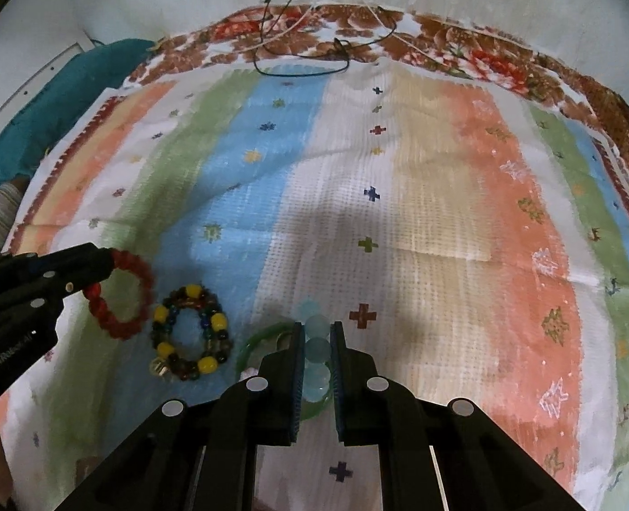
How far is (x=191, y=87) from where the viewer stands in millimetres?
427

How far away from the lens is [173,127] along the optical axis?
1.156 ft

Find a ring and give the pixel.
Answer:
(137, 282)

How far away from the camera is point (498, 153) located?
28.5 centimetres

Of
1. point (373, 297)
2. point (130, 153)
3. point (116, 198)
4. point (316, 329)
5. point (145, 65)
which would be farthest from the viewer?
point (145, 65)

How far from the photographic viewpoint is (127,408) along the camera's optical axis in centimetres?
16.4

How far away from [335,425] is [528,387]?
160 mm

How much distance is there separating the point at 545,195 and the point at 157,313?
44.7 cm

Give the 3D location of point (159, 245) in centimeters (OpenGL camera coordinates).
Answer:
(-15.6, 1.1, -24.4)

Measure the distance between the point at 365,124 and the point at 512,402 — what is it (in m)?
0.33

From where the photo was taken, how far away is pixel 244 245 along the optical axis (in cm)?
23.3

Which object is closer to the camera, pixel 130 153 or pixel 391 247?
pixel 391 247

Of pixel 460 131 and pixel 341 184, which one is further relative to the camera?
pixel 460 131

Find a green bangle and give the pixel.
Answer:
[252,342]

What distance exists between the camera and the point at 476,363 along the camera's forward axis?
6.62 inches

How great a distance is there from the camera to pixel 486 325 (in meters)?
0.18

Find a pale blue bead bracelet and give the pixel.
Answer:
[316, 350]

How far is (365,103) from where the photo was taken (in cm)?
33.9

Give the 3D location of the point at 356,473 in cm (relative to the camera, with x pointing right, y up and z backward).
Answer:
(2.7, -14.3, -13.7)

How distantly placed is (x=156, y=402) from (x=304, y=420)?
12.1 cm
